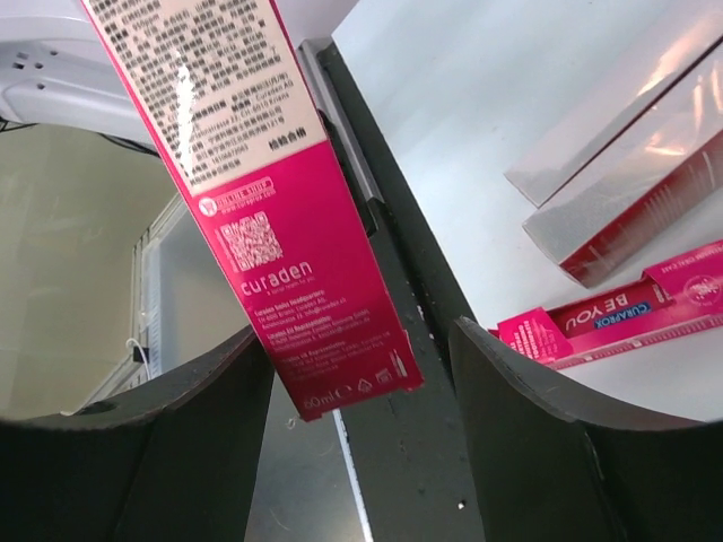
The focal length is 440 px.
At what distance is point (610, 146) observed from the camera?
0.262 m

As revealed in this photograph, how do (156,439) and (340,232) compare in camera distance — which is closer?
(156,439)

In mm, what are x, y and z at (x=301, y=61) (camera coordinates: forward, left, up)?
(683, 102, 330)

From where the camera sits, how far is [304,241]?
10.4 centimetres

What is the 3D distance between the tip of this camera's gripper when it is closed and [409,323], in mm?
252

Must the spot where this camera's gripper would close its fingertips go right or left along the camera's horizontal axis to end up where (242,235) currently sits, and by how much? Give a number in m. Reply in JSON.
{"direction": "left", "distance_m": 0.028}

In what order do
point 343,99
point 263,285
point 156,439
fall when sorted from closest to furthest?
point 156,439, point 263,285, point 343,99

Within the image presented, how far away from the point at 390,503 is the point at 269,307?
0.307 m

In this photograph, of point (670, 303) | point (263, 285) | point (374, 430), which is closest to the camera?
point (263, 285)

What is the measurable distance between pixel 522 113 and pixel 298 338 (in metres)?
0.348

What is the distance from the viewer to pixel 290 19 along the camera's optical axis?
2.190ft

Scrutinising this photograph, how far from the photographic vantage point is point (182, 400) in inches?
3.07

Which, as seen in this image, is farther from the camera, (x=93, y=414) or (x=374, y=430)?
(x=374, y=430)

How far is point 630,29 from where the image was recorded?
1.101 ft

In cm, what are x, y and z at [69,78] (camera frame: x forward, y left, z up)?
(36.4, 24.8, 16.3)

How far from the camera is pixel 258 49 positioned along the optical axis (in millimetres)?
89

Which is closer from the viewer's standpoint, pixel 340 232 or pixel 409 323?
pixel 340 232

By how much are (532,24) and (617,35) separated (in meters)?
0.087

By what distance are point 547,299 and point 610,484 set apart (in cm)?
28.6

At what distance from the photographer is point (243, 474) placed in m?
0.106

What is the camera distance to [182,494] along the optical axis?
7.2 cm

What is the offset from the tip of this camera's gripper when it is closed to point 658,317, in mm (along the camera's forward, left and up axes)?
(94, -163, -8)

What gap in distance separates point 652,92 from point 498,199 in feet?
0.455

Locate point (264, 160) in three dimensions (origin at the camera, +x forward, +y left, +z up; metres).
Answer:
(0.097, 0.022, 0.025)

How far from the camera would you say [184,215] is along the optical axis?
84.2 centimetres

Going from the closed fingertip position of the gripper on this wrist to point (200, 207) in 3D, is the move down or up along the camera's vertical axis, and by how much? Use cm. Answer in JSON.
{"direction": "up", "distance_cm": 3.2}
